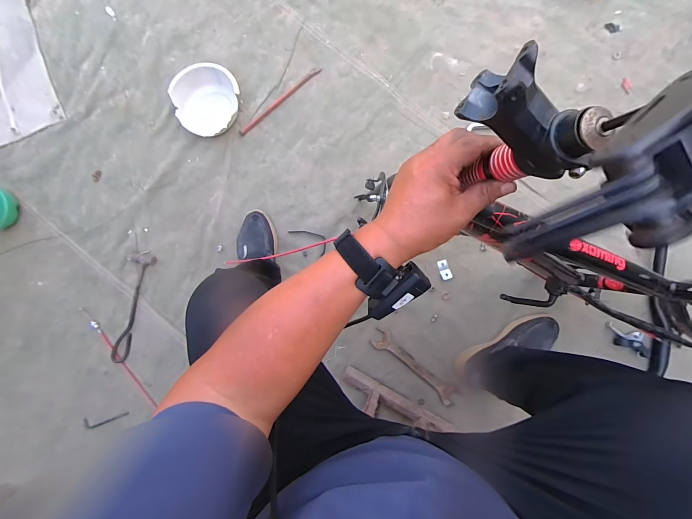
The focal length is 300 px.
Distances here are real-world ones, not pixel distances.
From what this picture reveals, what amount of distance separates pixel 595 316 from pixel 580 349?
0.304ft

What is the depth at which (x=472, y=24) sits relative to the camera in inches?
30.90

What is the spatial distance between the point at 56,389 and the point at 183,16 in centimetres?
107.5

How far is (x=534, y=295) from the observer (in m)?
0.753

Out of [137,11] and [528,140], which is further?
[137,11]

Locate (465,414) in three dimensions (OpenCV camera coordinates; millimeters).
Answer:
(294, 383, 736)

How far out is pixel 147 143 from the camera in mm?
805

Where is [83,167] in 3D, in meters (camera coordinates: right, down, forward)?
(-0.701, -0.247, 0.800)

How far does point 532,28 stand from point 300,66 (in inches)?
24.08

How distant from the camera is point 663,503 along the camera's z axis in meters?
0.298

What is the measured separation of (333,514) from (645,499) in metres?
0.325

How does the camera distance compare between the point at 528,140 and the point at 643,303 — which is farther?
the point at 643,303

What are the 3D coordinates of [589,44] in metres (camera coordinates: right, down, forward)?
(0.635, -0.560, 0.779)

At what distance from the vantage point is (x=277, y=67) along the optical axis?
0.808 meters

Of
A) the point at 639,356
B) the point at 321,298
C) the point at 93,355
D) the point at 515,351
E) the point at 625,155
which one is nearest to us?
the point at 625,155

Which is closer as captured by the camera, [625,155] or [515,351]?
[625,155]

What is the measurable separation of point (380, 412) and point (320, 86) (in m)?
0.884

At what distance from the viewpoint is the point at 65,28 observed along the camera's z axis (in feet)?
2.566

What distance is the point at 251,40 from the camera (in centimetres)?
80.5

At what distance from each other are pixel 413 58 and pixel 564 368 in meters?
0.799

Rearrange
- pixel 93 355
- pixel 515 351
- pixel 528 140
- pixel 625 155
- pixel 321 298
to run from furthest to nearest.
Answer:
pixel 93 355 > pixel 515 351 > pixel 321 298 > pixel 528 140 > pixel 625 155

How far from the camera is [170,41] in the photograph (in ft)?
2.629

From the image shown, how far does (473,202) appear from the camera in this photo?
27.1cm
